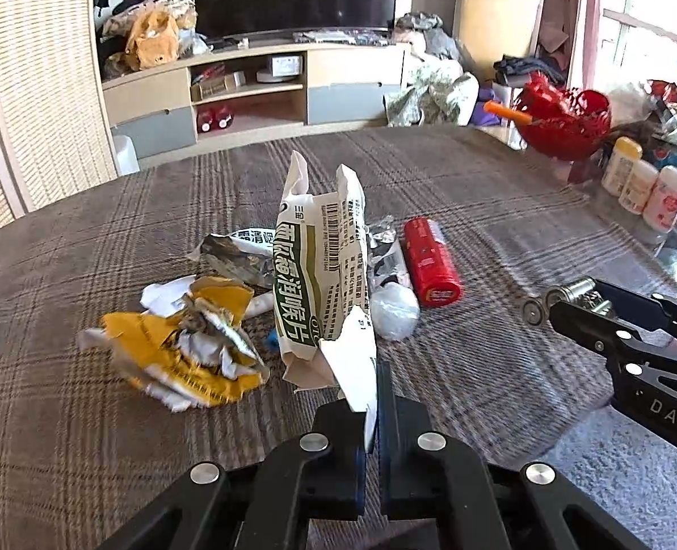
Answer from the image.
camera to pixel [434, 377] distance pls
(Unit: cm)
Roughly 22.3 cm.
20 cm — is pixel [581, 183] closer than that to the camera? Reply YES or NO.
NO.
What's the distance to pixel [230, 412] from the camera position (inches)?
Roughly 8.0 in.
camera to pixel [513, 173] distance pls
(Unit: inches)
Roughly 18.4 in.
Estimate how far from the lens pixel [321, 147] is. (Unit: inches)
Roughly 20.1 in.
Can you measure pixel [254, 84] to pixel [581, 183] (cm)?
Roughly 140.9 cm.
